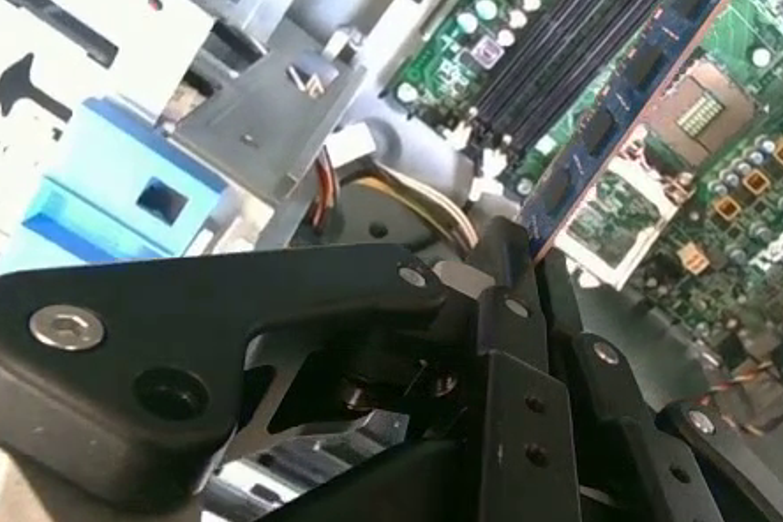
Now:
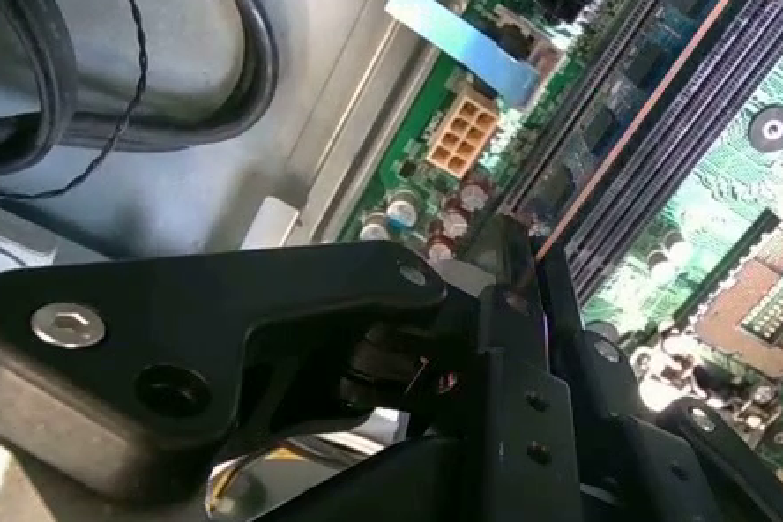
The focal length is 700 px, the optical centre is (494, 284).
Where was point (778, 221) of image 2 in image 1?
[704, 52]
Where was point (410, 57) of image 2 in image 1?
out of view
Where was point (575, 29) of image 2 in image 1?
out of view
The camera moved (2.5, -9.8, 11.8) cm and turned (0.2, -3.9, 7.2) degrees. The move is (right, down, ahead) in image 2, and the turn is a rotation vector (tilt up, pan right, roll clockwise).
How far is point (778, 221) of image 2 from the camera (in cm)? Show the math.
In image 1: (704, 52)
Lens distortion: small
With the camera's turn undone = (704, 52) rotated by (-0.2, 3.9, -7.2) degrees = (725, 22)
Disparity in y = 22 - 221 = -199 px
Pixels from centre = 22 - 284 = -262 px
Depth = (focal length × move down - pixels from centre × move ahead) / disparity = (700 × (-9.8) - (-262) × 11.8) / (-199) = (-6860 - (-3091.6)) / (-199) = -3768.4 / (-199) = 18.9 cm
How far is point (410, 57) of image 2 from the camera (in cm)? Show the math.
In image 1: out of view, so can't triangulate
Estimated depth ≈ 17.6 cm
